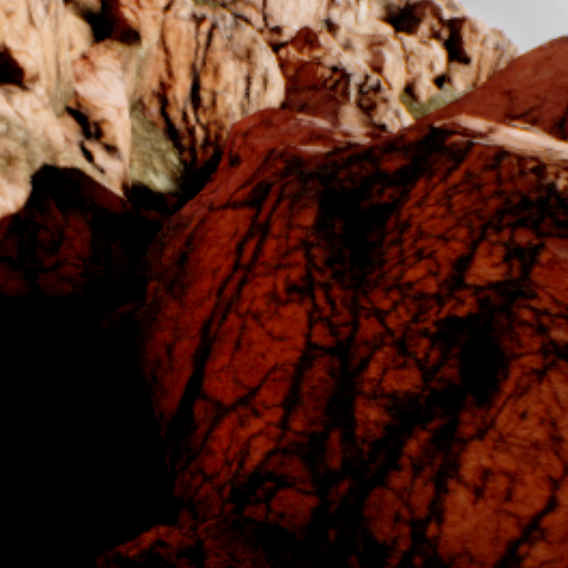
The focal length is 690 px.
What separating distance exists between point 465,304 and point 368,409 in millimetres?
2908

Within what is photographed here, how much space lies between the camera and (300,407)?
15764 mm

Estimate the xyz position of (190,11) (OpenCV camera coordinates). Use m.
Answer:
(-5.55, -15.04, 39.71)

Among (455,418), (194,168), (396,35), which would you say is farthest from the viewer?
(396,35)

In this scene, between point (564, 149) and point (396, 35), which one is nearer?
point (564, 149)

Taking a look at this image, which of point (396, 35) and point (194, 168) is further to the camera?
point (396, 35)

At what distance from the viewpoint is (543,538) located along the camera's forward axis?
545 inches

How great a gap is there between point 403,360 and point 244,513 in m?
4.94

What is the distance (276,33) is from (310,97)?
1029 cm

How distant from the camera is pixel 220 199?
23.7 metres

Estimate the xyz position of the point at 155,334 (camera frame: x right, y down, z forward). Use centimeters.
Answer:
(-419, 166, 2159)

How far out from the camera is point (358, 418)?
14881 millimetres

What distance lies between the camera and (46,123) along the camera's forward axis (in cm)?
2564

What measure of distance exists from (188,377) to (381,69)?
49577 millimetres

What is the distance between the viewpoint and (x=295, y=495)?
50.0 ft

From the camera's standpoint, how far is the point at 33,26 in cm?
2492

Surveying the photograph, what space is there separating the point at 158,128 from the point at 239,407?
2502 centimetres

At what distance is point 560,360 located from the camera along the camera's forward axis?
1411 cm

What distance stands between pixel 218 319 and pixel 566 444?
28.9ft

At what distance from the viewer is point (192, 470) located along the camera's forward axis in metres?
17.0

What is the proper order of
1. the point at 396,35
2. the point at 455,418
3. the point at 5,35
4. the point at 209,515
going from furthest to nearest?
the point at 396,35, the point at 5,35, the point at 209,515, the point at 455,418

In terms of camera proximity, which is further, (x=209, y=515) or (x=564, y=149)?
(x=564, y=149)

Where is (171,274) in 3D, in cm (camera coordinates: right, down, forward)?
(-375, -26, 2195)
